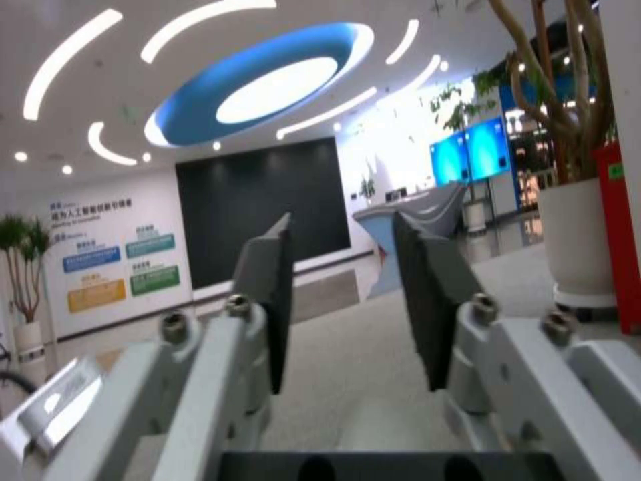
### Depth reading at the spot at (585,206), in cm? Round it. Digits only.
73

